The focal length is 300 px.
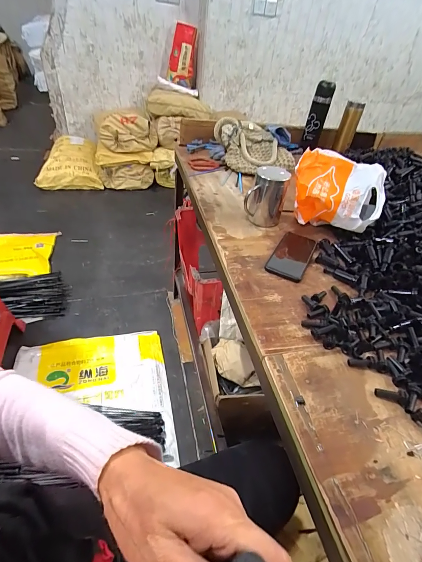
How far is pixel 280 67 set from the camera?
2206 mm

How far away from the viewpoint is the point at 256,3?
1930 mm

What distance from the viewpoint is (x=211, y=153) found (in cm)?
99.3

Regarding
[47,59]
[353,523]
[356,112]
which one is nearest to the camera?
[353,523]

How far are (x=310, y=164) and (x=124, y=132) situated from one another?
1.716 meters

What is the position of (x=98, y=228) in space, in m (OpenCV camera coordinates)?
(-0.707, -0.327, 1.876)

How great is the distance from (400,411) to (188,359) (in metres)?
0.974

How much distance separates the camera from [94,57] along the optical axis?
2145 mm

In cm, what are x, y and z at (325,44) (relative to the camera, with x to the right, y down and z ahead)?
(82.8, -171.7, 216.7)

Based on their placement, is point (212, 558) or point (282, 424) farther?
point (282, 424)

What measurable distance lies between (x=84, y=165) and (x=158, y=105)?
65.8 centimetres

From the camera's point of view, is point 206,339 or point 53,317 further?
point 53,317

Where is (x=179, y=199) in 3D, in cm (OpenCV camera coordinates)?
(-11.5, -29.9, 110.1)

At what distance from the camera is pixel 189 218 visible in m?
1.126

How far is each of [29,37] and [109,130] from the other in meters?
0.935

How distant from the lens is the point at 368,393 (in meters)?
0.412

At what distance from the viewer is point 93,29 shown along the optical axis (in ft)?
6.990

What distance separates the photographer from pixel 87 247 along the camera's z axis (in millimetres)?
1761

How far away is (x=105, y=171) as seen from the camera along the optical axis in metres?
2.124

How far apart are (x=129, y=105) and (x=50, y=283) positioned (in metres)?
1.589

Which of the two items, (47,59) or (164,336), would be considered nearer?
(164,336)

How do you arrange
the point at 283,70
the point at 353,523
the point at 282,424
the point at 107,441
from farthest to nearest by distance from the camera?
the point at 283,70 → the point at 282,424 → the point at 353,523 → the point at 107,441

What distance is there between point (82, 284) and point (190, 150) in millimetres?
908
